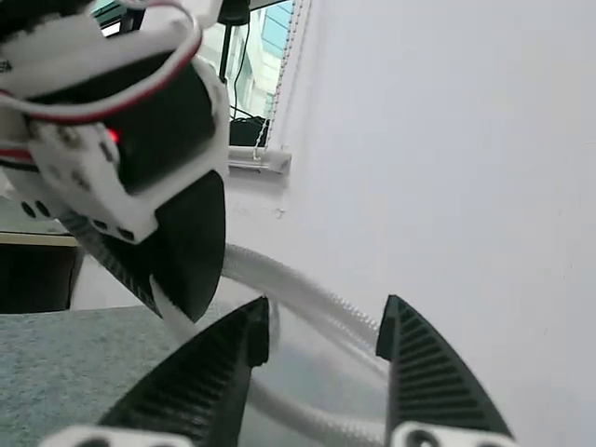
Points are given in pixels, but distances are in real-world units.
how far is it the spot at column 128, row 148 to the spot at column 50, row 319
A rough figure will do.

51 cm

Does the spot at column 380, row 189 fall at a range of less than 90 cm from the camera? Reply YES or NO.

YES

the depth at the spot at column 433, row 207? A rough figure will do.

47 cm

